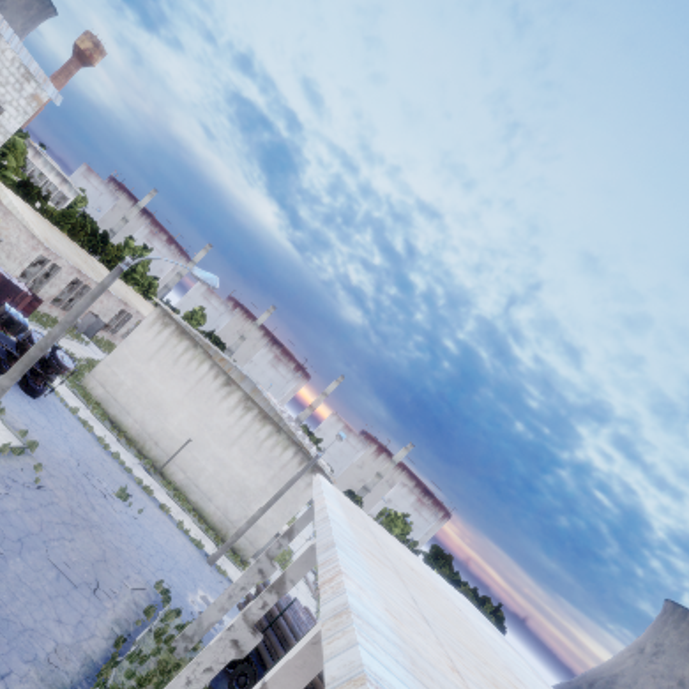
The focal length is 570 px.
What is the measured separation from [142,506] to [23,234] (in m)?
23.2

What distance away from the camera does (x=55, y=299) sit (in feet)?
153

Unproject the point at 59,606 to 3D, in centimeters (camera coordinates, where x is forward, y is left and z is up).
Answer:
(1537, 863, -795)

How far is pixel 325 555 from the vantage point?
718 cm

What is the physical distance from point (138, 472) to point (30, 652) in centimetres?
1993

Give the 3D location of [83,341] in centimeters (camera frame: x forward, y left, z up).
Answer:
(5022, 2464, 13)

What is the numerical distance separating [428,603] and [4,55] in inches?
817

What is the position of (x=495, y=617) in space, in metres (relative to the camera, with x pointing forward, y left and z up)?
(54.22, -13.91, -26.16)

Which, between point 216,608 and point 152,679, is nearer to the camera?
point 152,679

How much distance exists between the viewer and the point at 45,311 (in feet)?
149

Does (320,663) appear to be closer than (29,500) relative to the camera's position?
Yes

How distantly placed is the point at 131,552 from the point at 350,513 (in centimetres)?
1292

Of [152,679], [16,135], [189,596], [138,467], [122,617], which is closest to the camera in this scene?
[152,679]

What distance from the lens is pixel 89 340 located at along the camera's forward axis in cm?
5306

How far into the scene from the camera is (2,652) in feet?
39.6

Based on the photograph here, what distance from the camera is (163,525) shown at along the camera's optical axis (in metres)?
28.5

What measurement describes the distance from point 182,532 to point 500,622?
36.9 metres

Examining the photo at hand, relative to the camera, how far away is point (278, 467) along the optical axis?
3612cm

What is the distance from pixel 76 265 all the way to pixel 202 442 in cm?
2020

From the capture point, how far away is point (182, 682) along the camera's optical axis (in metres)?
12.3

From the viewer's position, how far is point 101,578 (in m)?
18.8

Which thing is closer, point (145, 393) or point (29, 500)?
point (29, 500)

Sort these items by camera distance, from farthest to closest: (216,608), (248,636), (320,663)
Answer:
(216,608), (248,636), (320,663)
